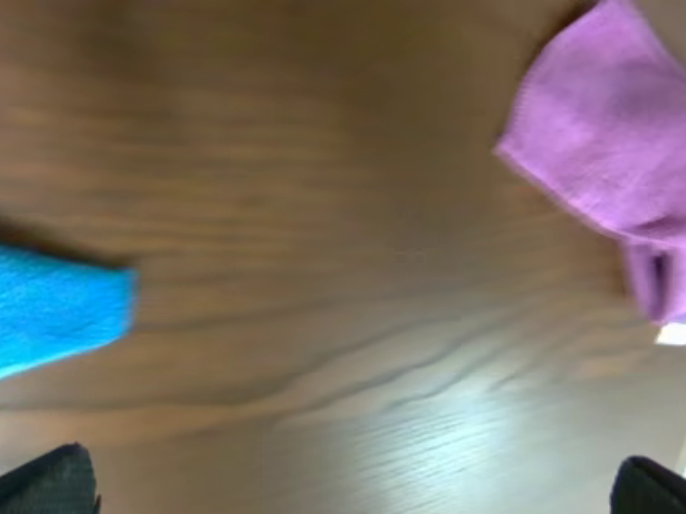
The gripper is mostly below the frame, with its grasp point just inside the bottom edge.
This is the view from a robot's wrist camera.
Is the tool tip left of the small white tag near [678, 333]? yes
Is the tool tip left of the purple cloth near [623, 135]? yes
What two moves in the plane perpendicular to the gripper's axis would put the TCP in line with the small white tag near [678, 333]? right: 24.8 centimetres and down: 12.4 centimetres
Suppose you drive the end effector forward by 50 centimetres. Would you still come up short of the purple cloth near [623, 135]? no
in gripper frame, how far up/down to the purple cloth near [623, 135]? up: 3.3 centimetres
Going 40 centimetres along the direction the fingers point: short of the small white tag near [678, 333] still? no
